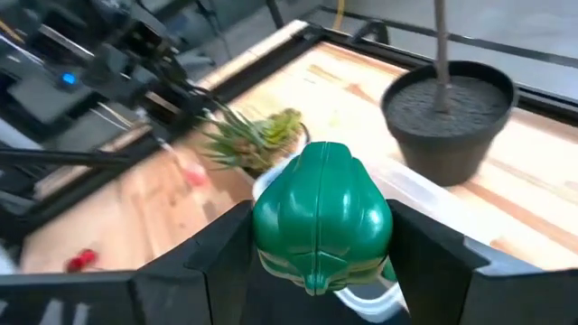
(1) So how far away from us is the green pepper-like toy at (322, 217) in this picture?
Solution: roughly 0.08 m
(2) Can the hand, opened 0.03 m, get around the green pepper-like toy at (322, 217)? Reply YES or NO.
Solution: NO
